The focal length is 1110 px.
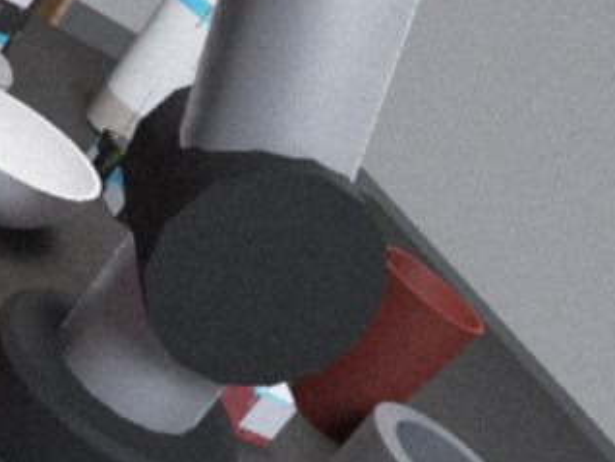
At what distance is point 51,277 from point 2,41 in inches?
9.68

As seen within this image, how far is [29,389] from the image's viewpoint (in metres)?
0.40

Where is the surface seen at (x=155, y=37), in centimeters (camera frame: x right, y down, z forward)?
(-10.8, -13.7, 79.3)

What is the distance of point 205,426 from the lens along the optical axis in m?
0.46

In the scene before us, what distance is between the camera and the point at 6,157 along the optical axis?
622 mm

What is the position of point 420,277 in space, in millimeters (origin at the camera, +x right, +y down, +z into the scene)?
(68, 28, 668)

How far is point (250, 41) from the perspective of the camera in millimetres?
379

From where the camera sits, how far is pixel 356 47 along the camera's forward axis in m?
0.38

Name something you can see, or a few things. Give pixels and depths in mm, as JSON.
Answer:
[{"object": "bowl", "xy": [2, 144], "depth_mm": 623}]

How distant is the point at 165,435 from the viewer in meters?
0.43

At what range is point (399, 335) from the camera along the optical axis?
60.5 centimetres

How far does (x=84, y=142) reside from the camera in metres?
0.79
